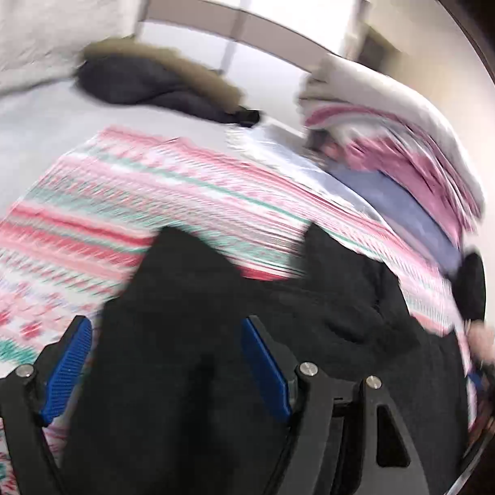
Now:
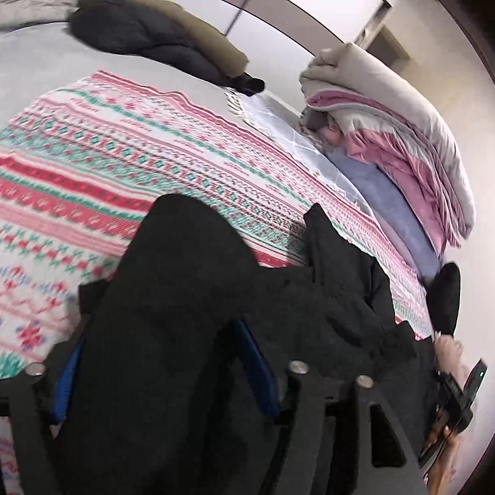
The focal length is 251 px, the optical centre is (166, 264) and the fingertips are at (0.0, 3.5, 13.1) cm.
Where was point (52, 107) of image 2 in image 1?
[69, 168]
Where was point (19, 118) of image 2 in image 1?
[43, 179]
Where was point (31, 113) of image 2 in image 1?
[52, 175]
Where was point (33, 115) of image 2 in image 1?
[54, 177]
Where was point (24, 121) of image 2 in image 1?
[48, 181]
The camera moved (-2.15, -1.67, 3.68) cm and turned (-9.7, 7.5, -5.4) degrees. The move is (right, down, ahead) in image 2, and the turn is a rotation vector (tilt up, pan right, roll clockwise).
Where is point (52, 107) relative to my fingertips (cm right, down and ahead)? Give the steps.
In image 1: (69, 168)
Lens distortion: too large to triangulate
Estimated depth ≈ 21.0 cm
Right of the camera ≈ -12.3 cm
Down from the camera ≈ -16.9 cm
Offset = (right, down, depth) − fingertips = (-12.3, -16.9, 21.0) − (0.0, 3.5, 13.1) = (-12.3, -20.4, 7.9) cm
Between the fingers? no
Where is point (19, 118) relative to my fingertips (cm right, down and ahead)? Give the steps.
In image 1: (43, 179)
Lens distortion: too large to triangulate
Estimated depth ≈ 18.5 cm
Right of the camera ≈ -14.5 cm
Down from the camera ≈ -14.4 cm
Offset = (right, down, depth) − fingertips = (-14.5, -14.4, 18.5) − (0.0, 3.5, 13.1) = (-14.5, -17.9, 5.4) cm
Between the fingers? no
